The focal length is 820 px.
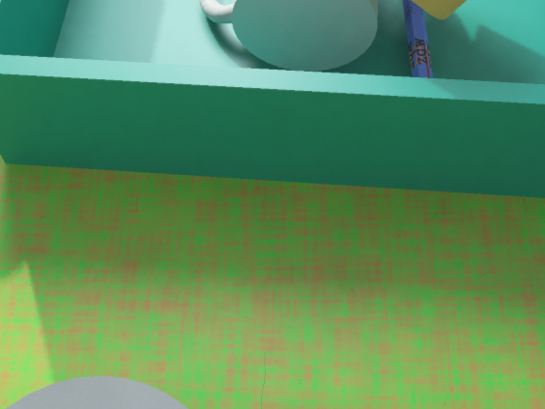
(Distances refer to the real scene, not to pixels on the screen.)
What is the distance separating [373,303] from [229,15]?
0.173m

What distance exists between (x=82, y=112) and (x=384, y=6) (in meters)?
0.188

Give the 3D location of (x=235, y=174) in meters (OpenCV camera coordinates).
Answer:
(-0.019, -0.015, 0.411)

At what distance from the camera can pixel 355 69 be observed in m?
0.443

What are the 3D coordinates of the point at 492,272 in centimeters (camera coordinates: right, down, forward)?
(10.3, 3.2, 38.5)

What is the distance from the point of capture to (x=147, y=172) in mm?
417

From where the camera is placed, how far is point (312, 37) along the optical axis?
41.6 cm

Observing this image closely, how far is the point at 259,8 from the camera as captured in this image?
0.401 meters

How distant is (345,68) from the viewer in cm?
44.3

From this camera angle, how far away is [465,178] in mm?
395

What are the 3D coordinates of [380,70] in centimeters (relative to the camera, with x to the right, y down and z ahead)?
(5.8, -7.2, 44.2)

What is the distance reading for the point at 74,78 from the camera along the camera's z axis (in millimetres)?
354

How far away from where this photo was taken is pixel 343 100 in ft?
1.148

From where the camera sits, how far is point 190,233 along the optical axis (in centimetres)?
39.9
